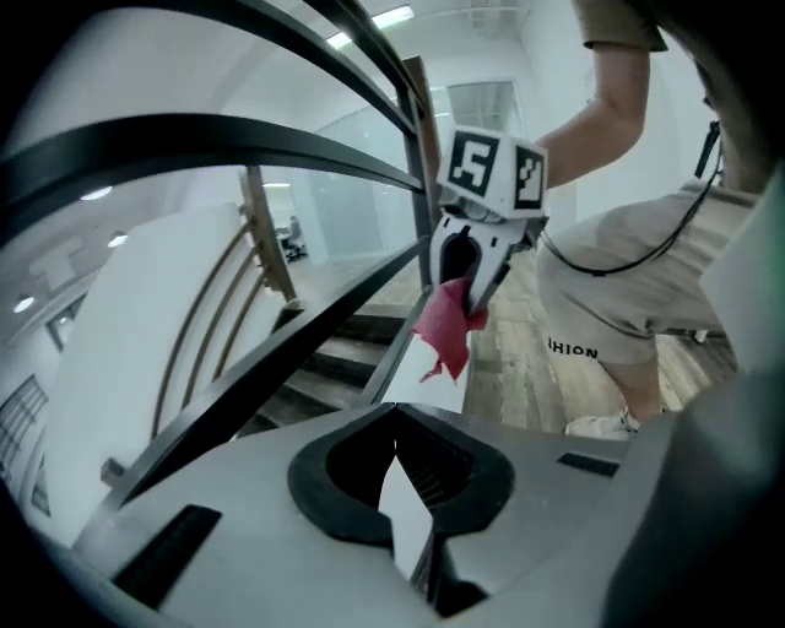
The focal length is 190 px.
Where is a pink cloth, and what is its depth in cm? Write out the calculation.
Location: (443, 325)
Edge pixels: (420, 318), (465, 341)
Size in the image = sqrt((465 - 420)**2 + (341 - 318)**2) = 51 px
Real size ~ 5.8 cm
Distance from the camera = focal length * real size / size in the image = 190 * 5.8 / 51 = 21.6 cm
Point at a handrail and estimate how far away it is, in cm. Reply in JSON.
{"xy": [243, 229], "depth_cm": 119.2}
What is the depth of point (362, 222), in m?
3.034
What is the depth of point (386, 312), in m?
1.167
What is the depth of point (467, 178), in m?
0.138
